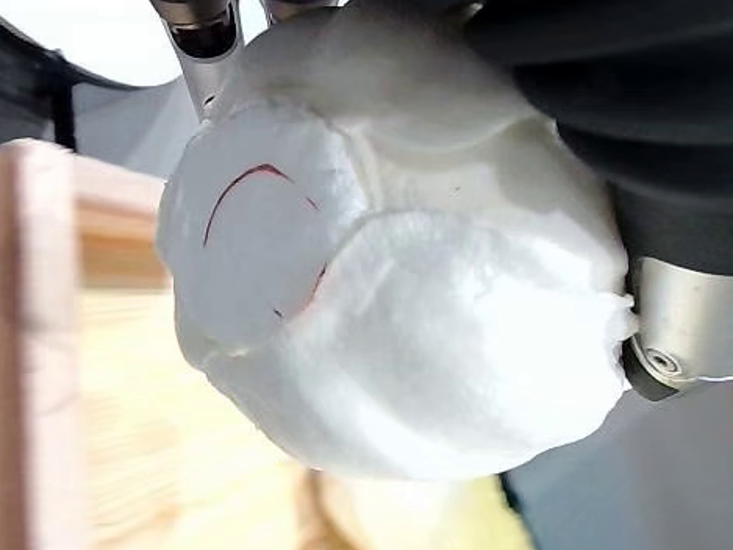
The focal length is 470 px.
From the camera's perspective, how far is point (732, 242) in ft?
0.22

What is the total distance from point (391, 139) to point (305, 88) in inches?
0.70

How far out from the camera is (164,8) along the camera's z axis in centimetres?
9.7

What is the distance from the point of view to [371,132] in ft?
0.25

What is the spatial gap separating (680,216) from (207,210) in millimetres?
77

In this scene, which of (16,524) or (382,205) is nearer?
(382,205)

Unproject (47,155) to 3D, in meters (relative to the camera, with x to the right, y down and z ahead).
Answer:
(-0.098, -0.037, 0.144)

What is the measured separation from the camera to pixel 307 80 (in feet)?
0.26

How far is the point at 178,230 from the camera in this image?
0.305 feet

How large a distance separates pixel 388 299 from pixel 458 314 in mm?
11

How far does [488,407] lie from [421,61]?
5.6cm

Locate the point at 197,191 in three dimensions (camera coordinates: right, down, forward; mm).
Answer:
(-32, -16, 89)

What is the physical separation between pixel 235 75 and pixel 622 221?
0.241 feet

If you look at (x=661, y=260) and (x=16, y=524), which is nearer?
(x=661, y=260)

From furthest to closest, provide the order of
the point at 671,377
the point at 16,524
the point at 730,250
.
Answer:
1. the point at 16,524
2. the point at 671,377
3. the point at 730,250

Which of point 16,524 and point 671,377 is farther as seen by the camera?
point 16,524

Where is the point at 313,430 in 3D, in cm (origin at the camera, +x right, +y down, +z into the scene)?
(-0.9, 2.8, 8.5)

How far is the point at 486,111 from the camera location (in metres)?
0.07

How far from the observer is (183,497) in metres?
0.23

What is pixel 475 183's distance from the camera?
2.86 inches

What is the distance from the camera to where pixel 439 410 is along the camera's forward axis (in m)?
0.08

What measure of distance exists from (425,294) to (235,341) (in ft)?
0.12

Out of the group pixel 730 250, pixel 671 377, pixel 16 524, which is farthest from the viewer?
pixel 16 524
